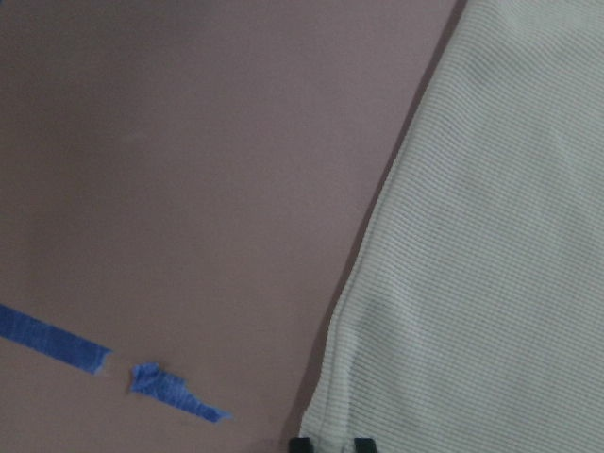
Depth comparison of point (26, 333) and point (447, 199): the farther is point (447, 199).
The camera is separated from point (349, 188) by 17.1 centimeters.
The depth of point (330, 403) is 16.3 centimeters.
The estimated depth of point (118, 20) from the camera is 16.2 centimeters.
The vector from point (411, 423) to point (447, 199) has a length of 8.9 centimeters.
